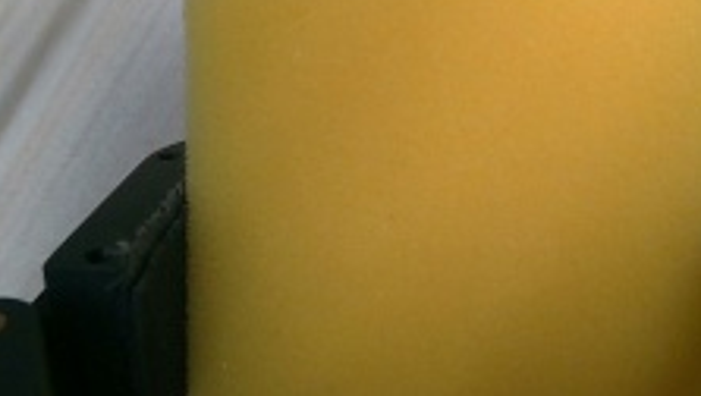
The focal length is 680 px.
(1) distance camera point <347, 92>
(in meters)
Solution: The depth is 0.07 m.
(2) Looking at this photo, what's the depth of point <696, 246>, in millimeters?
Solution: The camera is 74 mm from point <696, 246>.
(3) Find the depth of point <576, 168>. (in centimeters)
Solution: Point <576, 168> sits about 7 cm away.
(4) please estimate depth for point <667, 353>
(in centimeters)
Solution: About 7 cm from the camera.
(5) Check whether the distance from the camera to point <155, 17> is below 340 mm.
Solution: Yes.
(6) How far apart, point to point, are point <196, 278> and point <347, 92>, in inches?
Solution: approx 1 in
